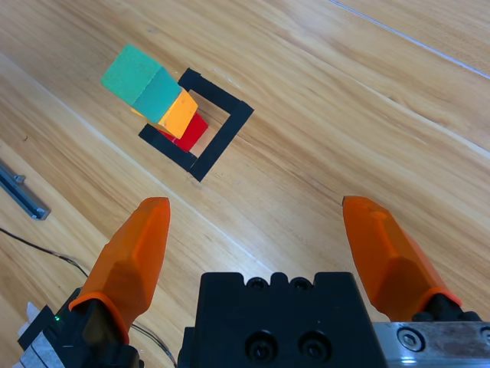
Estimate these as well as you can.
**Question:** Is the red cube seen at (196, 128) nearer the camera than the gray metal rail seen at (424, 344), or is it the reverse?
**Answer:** The gray metal rail

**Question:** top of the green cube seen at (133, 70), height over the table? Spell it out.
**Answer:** Twelve centimetres

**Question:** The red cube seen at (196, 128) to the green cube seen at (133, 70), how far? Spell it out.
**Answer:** Ten centimetres

